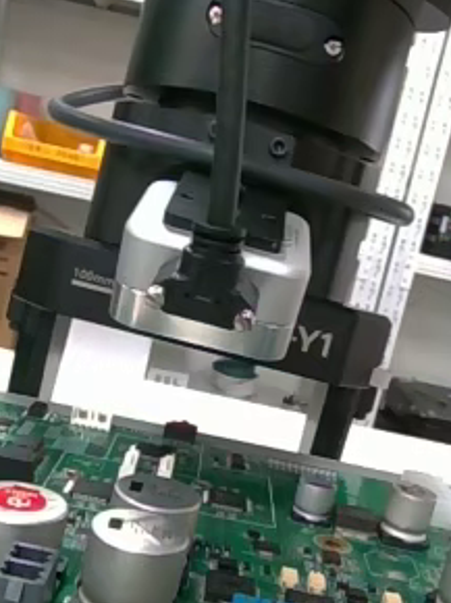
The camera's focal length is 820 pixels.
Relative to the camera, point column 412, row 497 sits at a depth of 8.2 inches.
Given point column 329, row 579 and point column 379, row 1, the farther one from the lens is point column 379, row 1.
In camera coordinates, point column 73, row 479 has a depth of 8.1 inches.
